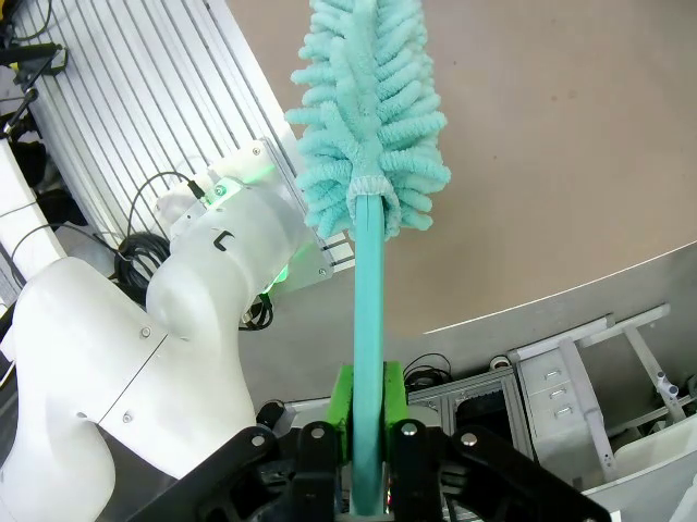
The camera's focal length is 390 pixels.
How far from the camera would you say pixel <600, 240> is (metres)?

0.384 m

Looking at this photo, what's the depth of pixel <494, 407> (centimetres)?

142.2 cm

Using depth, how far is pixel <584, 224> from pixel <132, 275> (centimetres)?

73.2 cm

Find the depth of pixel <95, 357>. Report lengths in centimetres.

25.8 cm

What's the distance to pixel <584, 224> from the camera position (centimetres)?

38.0 cm

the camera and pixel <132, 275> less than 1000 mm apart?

Yes

